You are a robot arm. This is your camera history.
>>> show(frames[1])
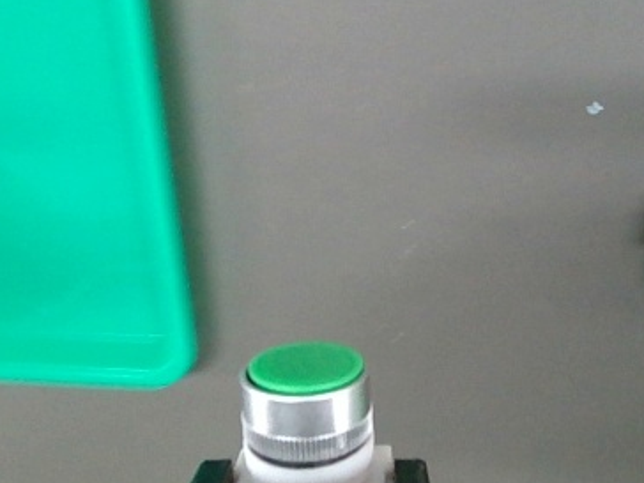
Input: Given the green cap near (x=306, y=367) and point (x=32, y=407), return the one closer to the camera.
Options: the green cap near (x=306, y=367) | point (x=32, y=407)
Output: the green cap near (x=306, y=367)
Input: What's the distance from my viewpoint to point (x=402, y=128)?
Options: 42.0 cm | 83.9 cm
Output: 42.0 cm
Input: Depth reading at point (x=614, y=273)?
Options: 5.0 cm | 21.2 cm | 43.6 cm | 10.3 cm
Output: 43.6 cm
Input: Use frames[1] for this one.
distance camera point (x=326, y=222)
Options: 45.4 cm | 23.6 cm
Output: 45.4 cm
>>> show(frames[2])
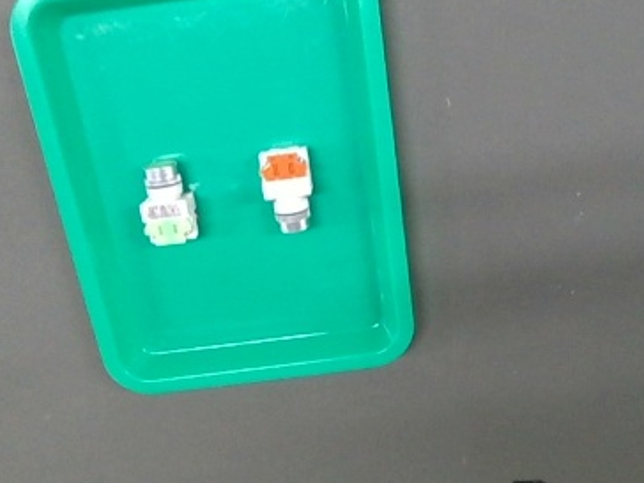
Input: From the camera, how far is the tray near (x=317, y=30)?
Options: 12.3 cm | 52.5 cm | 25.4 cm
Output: 52.5 cm
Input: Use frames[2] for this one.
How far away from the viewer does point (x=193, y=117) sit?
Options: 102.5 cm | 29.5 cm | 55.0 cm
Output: 55.0 cm
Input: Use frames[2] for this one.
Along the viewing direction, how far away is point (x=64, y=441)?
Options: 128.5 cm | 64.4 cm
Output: 64.4 cm
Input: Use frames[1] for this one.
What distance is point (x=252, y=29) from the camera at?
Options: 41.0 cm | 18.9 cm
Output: 41.0 cm
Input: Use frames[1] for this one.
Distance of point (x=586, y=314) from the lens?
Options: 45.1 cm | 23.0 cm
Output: 45.1 cm
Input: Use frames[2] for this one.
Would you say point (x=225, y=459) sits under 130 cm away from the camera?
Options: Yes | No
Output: Yes
